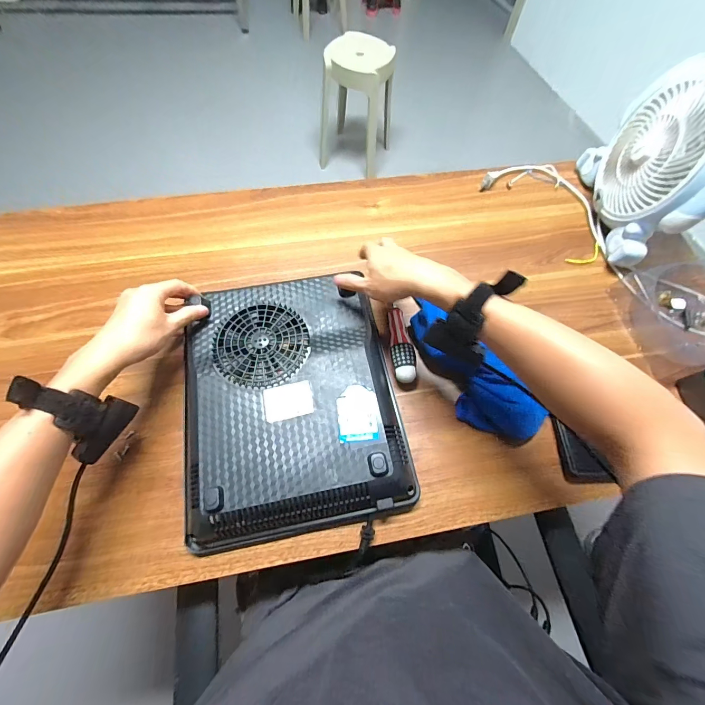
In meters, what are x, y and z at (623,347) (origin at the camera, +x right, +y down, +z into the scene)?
(0.425, -0.008, 0.527)

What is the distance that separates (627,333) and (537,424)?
0.244 m

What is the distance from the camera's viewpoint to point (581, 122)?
1.978 m

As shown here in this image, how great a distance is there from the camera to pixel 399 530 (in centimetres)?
40.7

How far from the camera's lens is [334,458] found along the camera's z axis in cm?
37.7

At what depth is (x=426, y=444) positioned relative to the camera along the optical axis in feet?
1.446

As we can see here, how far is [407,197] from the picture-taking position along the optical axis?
619 mm

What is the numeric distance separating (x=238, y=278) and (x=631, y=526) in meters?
0.535

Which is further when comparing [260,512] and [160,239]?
[160,239]

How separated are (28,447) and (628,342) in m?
0.743

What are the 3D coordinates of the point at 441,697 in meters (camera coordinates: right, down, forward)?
(0.061, 0.238, 0.232)

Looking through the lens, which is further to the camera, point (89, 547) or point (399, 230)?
point (399, 230)

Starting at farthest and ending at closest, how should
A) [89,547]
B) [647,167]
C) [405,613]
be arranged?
[647,167], [89,547], [405,613]

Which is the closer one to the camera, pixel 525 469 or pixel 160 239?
pixel 525 469

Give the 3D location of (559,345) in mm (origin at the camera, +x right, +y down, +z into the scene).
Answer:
(177, -6, 288)

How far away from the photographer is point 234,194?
0.603 meters

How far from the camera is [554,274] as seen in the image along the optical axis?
0.572m

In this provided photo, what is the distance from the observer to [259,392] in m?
0.411

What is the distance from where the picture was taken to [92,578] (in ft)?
1.242

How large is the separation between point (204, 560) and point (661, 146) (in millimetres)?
839

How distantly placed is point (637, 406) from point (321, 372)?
0.303m

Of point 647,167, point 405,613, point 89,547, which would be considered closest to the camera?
point 405,613

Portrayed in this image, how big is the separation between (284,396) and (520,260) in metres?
0.467
